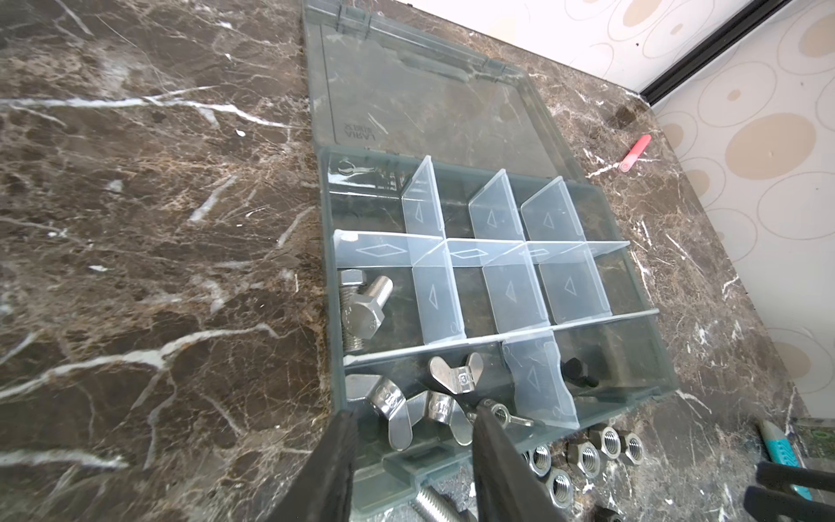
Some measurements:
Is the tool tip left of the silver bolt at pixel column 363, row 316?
nope
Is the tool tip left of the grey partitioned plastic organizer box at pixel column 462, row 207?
yep
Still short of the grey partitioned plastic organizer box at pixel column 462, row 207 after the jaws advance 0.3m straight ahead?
nope
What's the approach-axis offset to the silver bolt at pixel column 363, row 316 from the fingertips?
around 0.082m
